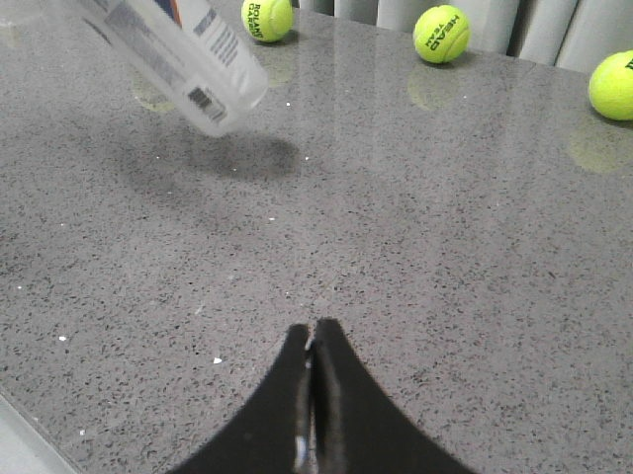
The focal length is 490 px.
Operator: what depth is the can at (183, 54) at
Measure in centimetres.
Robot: 35.3cm
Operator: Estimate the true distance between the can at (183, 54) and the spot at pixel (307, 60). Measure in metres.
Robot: 0.293m
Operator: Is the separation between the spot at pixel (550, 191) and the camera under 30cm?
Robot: nope
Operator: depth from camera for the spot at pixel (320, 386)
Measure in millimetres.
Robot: 91mm
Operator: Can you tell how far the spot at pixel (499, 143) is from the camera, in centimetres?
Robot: 47.4cm
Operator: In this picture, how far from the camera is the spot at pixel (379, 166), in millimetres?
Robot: 446mm
